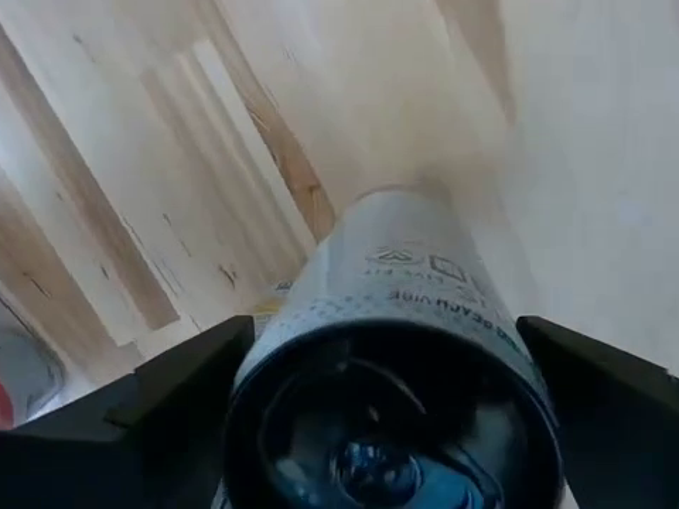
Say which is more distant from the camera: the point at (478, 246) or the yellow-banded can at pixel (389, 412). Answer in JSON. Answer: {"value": "point at (478, 246)"}
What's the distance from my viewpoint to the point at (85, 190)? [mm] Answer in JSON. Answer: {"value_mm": 234}
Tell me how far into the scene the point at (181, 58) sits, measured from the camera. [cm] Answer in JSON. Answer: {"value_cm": 20.9}
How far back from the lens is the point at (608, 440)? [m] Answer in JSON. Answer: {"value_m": 0.074}
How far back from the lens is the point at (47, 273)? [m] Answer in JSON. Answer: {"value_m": 0.251}
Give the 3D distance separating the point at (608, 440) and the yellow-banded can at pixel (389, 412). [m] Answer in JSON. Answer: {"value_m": 0.037}
